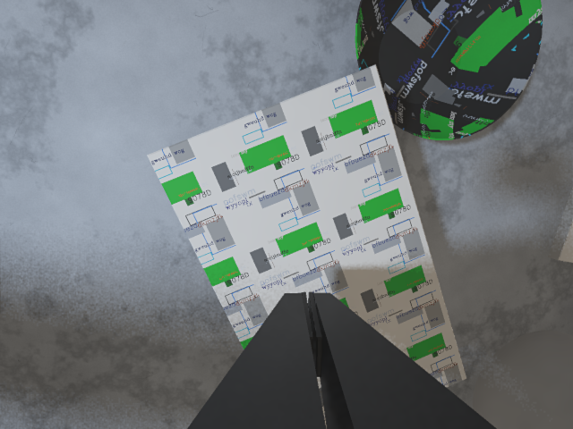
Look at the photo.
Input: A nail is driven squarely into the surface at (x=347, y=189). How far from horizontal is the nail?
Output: 90 deg
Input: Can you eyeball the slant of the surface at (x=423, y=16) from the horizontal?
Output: 0 deg
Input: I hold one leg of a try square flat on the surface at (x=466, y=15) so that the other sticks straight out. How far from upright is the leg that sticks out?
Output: 46 deg
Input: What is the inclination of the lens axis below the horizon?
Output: 78 deg
